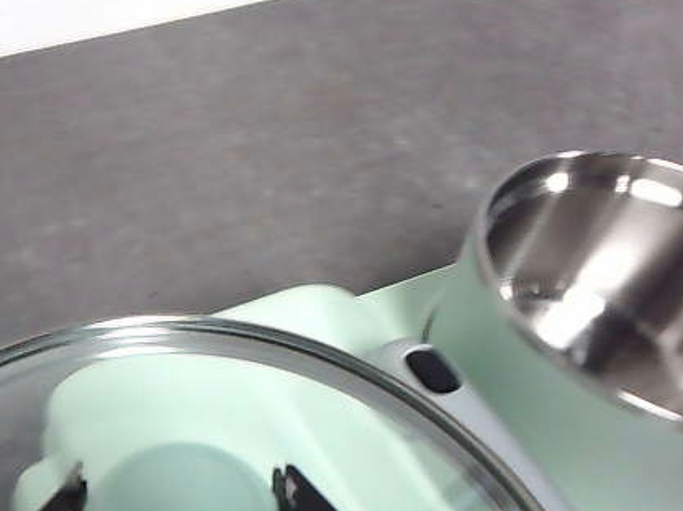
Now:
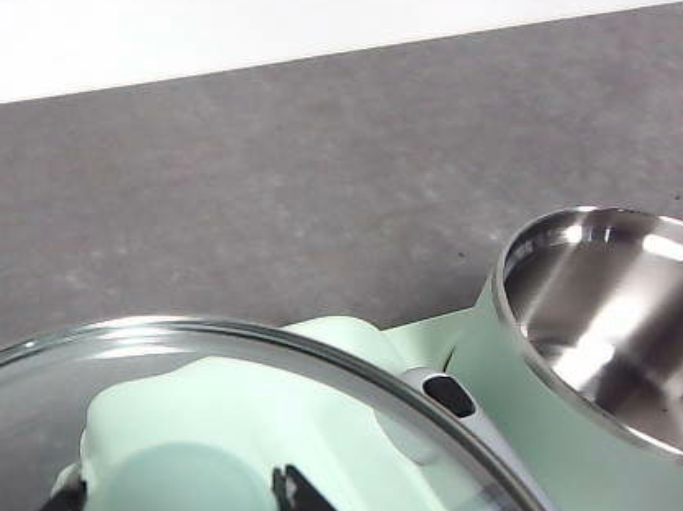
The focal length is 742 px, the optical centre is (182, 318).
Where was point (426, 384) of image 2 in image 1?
[409, 358]
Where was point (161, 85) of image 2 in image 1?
[112, 40]
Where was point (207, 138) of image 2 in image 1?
[163, 95]
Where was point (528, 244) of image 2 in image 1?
[509, 197]
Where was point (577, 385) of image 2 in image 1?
[565, 343]
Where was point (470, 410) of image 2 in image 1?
[456, 385]
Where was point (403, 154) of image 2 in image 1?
[371, 101]
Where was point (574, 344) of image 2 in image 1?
[560, 298]
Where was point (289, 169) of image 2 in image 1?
[252, 124]
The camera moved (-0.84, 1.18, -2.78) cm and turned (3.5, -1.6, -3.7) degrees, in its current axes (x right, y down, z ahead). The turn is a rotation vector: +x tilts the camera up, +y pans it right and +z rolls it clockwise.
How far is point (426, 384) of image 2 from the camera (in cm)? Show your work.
Match in image 1: (409, 358)
Lens distortion: small
With the camera's turn undone = (409, 358) rotated by (-3.5, 1.6, 3.7) degrees = (429, 420)
Shift in y = 420 - 384 = 36 px
Pixels from centre = 420 - 318 = 102 px
Depth = (focal length * move down - pixels from centre * move ahead) / shift = (742 * 1.18 - 102 * (-2.78)) / 36 = (875.56 - (-283.56)) / 36 = 1159.12 / 36 = 32.2 cm
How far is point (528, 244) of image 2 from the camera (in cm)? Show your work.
Match in image 1: (509, 197)
Lens distortion: small
With the camera's turn undone = (509, 197) rotated by (-3.5, 1.6, 3.7) degrees = (537, 264)
Shift in y = 264 - 244 = 20 px
Pixels from centre = 264 - 318 = -54 px
Depth = (focal length * move down - pixels from centre * move ahead) / shift = (742 * 1.18 - (-54) * (-2.78)) / 20 = (875.56 - 150.12) / 20 = 725.44 / 20 = 36.3 cm
